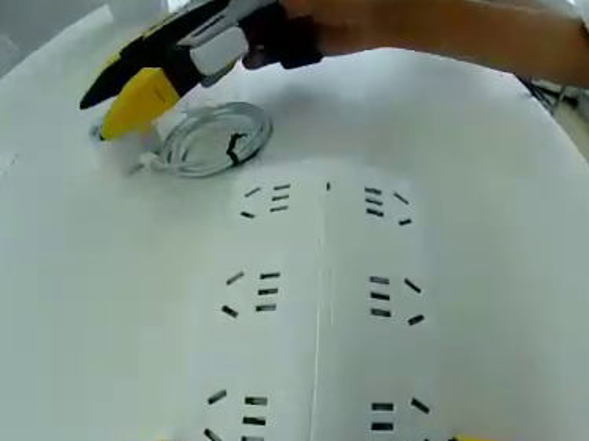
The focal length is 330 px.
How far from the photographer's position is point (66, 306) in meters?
0.14

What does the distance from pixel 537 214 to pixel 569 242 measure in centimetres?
2.8

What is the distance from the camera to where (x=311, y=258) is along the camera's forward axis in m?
0.12

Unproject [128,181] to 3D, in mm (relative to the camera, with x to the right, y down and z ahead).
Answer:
(-110, -31, 203)

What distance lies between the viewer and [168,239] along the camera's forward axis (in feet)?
0.55

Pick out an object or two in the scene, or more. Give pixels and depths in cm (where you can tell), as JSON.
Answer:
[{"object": "cable coil", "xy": [214, 143]}, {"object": "white desk", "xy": [22, 371], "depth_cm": 12.0}, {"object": "power strip", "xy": [318, 371], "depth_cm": 9.1}]

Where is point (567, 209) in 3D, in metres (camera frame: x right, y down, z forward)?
(0.189, -0.020, 0.176)

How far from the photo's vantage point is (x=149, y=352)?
0.419ft

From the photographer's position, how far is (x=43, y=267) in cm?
16.3

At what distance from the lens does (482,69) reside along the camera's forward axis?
1.046ft

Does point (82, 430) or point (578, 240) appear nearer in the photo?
point (82, 430)

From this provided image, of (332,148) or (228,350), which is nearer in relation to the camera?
(228,350)

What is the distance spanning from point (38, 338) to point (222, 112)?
0.630 ft

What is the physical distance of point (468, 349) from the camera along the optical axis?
122 millimetres

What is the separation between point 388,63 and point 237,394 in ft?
1.06

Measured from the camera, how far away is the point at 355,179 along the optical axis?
14.1 centimetres

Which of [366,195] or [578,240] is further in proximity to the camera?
[578,240]
